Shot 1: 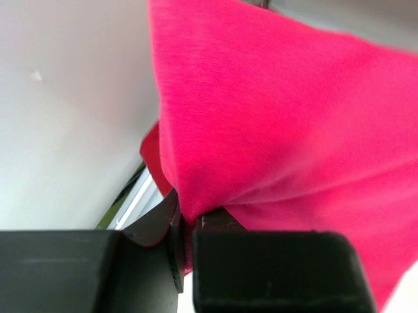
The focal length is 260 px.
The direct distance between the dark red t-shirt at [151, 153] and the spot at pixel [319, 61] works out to 213 millimeters.
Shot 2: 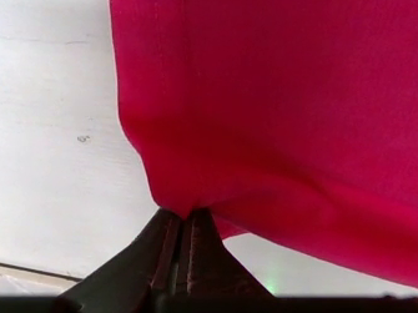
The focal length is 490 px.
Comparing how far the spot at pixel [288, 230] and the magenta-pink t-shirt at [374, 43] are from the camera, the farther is the spot at pixel [288, 230].
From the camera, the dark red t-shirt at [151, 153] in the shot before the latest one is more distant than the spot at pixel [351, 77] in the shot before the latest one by 158 millimeters.
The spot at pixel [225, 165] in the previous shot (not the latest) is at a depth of 114 millimeters.
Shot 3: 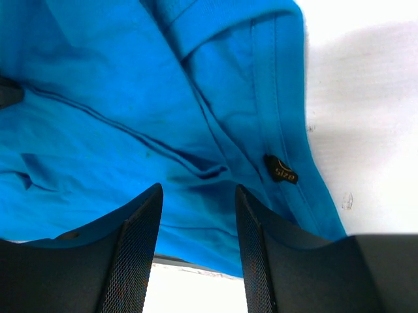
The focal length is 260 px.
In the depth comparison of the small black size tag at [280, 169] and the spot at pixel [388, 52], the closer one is the spot at pixel [388, 52].
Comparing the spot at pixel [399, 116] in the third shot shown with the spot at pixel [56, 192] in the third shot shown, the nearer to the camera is the spot at pixel [399, 116] in the third shot shown.
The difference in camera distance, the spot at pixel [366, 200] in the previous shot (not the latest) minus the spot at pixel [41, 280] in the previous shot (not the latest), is -135 millimeters.
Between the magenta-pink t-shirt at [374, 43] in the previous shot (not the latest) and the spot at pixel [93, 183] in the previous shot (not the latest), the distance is 125 millimeters.
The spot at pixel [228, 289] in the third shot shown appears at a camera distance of 236 millimeters.
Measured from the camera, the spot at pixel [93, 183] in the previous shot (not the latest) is 195 millimeters away.
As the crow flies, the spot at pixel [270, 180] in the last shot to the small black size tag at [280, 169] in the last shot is 14 millimeters.
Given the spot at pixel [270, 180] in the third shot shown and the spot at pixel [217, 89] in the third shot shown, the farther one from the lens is the spot at pixel [270, 180] in the third shot shown.
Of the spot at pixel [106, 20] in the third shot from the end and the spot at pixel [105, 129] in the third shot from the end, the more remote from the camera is the spot at pixel [105, 129] in the third shot from the end.
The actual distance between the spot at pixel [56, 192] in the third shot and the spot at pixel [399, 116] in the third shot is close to 254 millimeters.
